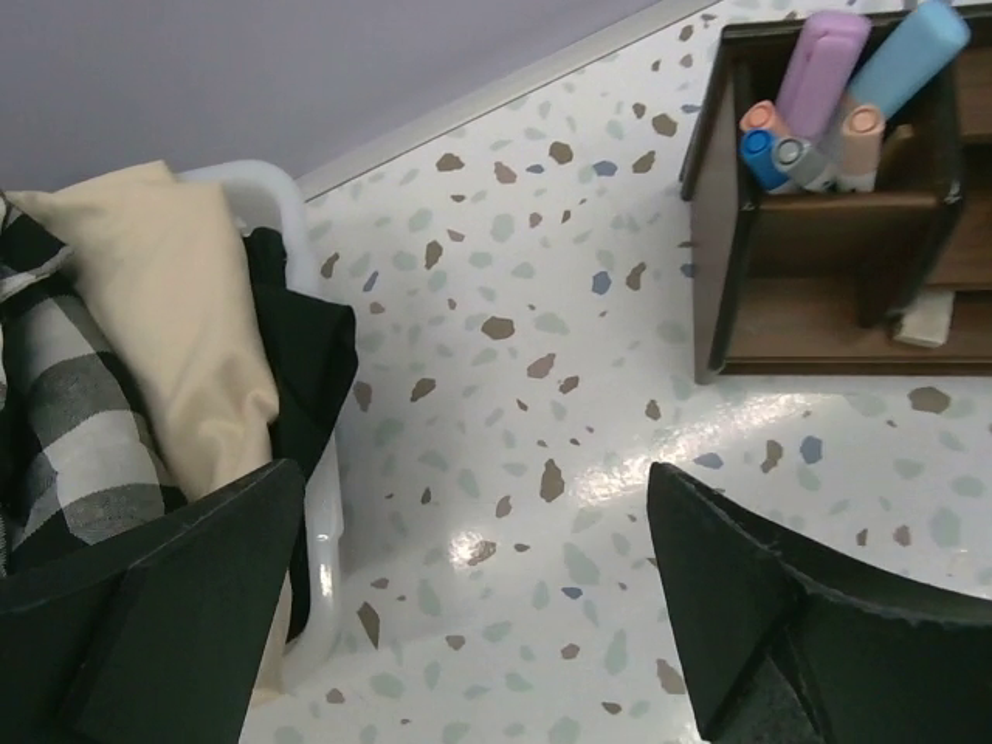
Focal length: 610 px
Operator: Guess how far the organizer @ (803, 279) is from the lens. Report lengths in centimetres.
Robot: The camera is 31.9 centimeters from the organizer @ (803, 279).
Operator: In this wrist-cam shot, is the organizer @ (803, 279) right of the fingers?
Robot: yes
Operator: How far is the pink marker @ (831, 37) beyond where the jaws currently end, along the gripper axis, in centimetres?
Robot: The pink marker @ (831, 37) is 16.7 centimeters ahead.
